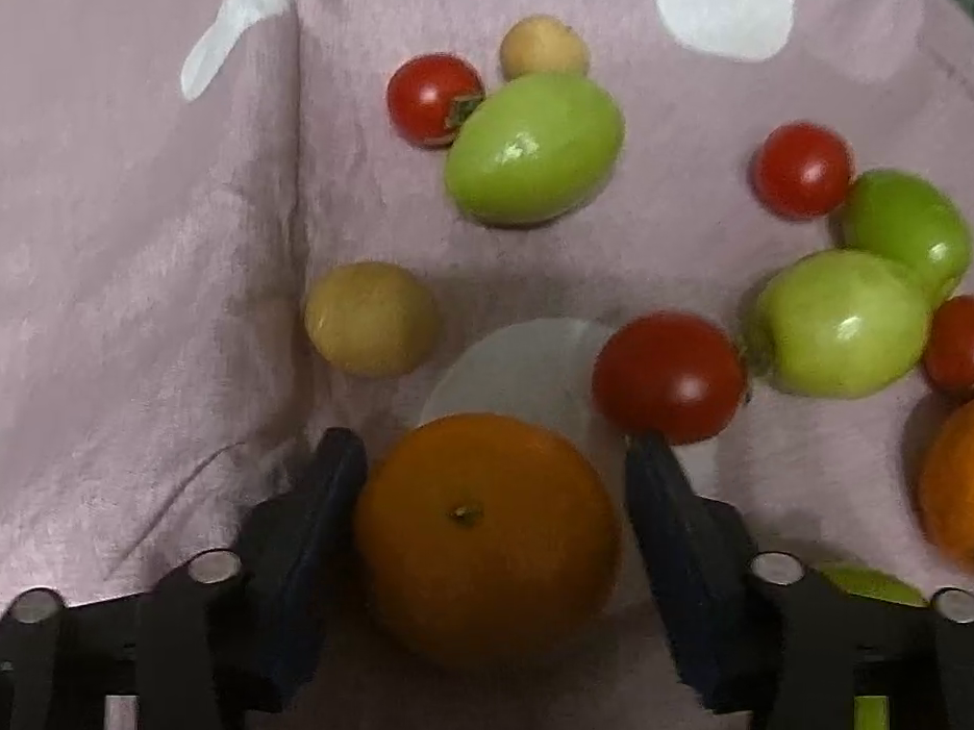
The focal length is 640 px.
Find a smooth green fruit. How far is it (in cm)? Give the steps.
Position in the image: (533, 152)
Endpoints: (483, 103), (586, 200)
Size in the image = sqrt((586 - 483)^2 + (200 - 103)^2) = 141 px
Real size: about 3.5 cm
Depth = focal length * real size / size in the image = 640 * 3.5 / 141 = 15.9 cm
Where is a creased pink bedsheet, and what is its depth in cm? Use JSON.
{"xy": [30, 223], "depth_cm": 16.3}
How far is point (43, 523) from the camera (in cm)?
9.3
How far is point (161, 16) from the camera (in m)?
0.220
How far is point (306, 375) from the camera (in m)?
0.129
